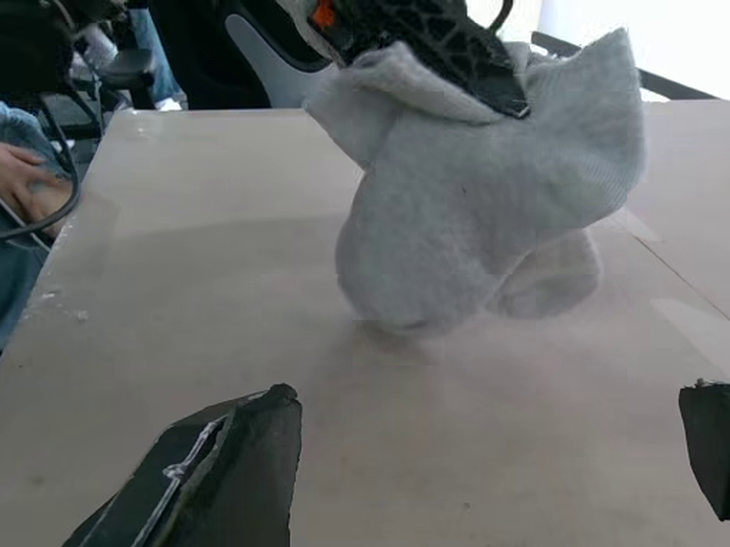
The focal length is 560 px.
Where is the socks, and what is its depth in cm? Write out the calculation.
Location: (473, 214)
Edges: (356, 195), (645, 157)
Apparent size = √((645 - 356)² + (195 - 157)²) = 291 px
Physical size ≈ 11.1 cm
Distance = focal length · physical size / apparent size = 560 · 11.1 / 291 = 21.4 cm
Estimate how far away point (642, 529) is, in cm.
20.6
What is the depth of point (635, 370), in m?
0.278
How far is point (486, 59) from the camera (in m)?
0.206
